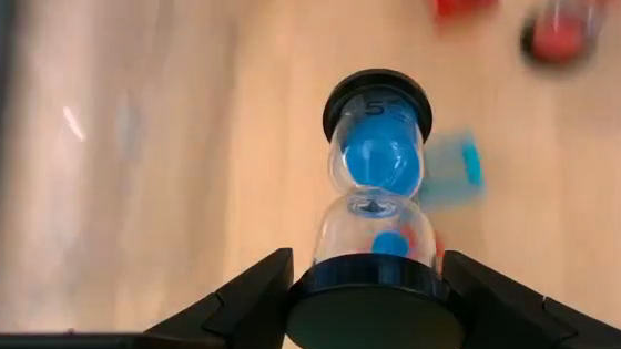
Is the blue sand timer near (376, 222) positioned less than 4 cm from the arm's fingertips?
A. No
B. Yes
B
